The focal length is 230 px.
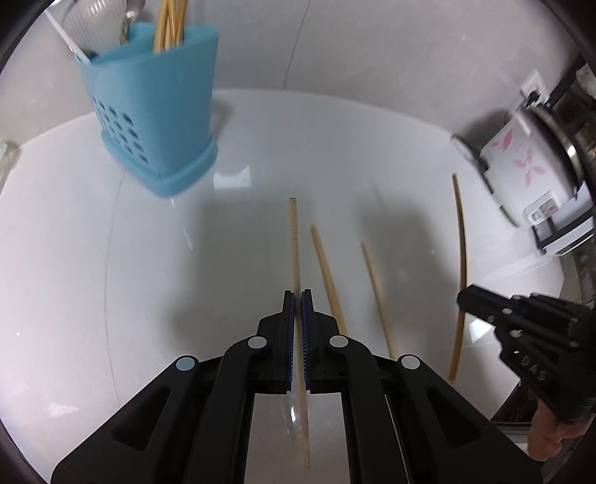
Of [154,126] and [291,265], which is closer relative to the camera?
[154,126]

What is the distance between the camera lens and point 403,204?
258mm

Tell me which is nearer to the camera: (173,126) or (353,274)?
(173,126)

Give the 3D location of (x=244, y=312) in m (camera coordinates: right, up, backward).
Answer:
(-0.039, -0.052, -0.168)

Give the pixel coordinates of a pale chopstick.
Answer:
(294,238)

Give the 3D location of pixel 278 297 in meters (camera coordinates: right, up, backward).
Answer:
(-0.013, -0.042, -0.179)

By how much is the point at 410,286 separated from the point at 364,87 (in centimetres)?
31.4

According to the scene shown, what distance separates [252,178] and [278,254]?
0.271 feet

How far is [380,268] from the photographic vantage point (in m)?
0.213

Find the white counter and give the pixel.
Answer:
(93, 298)

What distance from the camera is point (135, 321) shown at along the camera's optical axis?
0.463 ft

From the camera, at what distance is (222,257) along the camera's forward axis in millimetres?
181

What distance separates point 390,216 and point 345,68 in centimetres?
23.5

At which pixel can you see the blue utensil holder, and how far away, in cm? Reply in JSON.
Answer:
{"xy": [157, 123], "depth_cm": 11.9}

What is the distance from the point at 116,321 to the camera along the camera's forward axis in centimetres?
13.6

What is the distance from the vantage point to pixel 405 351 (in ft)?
0.605

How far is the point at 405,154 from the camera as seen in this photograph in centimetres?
30.7

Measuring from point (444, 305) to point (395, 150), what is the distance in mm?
230

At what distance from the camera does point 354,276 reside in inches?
7.98

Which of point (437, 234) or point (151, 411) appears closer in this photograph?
point (151, 411)
